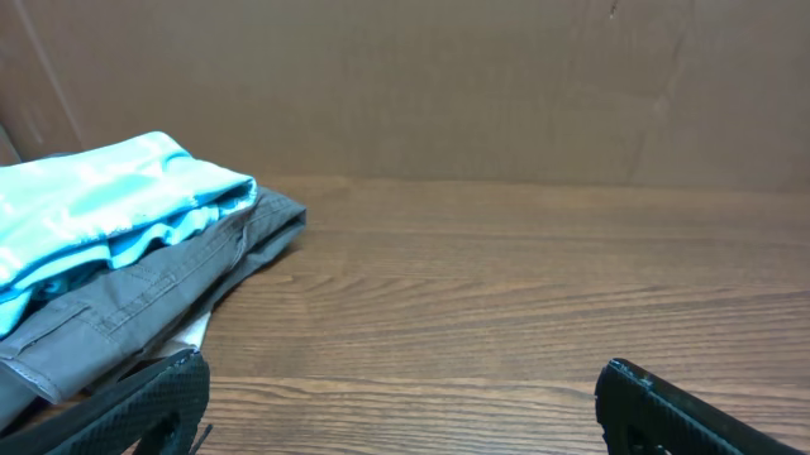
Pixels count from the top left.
gap between jaw tips and the cloth at (110, 321), in inches?
9.6
How far is the light blue garment at (105, 200) from my fingertips, in inches?
12.9
